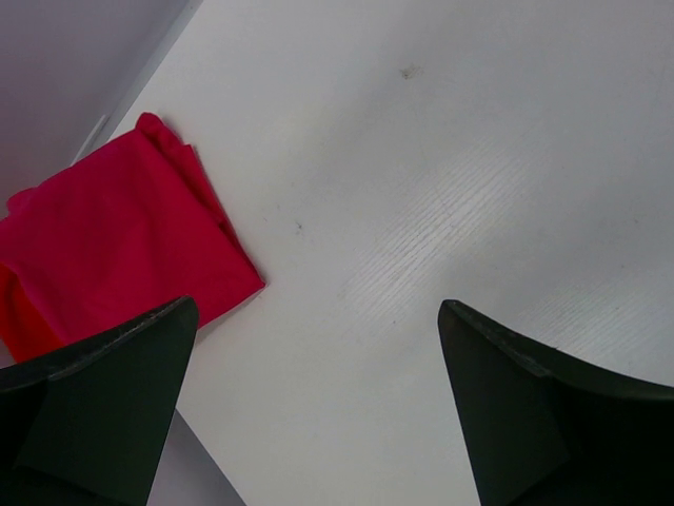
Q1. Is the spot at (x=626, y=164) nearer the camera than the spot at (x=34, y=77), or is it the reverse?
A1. The spot at (x=626, y=164).

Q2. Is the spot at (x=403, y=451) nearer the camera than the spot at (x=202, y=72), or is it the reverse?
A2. The spot at (x=403, y=451).

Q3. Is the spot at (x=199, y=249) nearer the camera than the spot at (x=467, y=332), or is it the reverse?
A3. The spot at (x=467, y=332).

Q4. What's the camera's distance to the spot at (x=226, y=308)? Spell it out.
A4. Forty-five centimetres.

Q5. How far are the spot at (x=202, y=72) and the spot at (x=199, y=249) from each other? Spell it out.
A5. Twenty-two centimetres.

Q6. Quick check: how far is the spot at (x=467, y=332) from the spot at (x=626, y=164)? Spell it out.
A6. Thirty-three centimetres.

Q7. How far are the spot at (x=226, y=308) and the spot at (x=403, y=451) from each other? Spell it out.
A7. Twenty-four centimetres.

